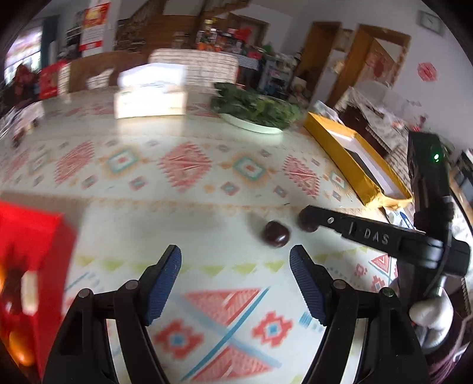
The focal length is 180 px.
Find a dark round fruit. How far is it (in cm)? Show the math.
Position in the image: (276, 235)
Opposite edges: (271, 245), (281, 224)
Apparent size = √((281 − 271)² + (245 − 224)²) = 23 px
Physical size ≈ 2.3 cm
Depth = focal length × physical size ÷ apparent size = 180 × 2.3 ÷ 23 = 18.0 cm
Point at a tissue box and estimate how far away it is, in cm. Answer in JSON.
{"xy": [150, 100], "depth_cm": 27.9}
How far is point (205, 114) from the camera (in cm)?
36.1
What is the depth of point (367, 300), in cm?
5.9
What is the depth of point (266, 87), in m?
3.327
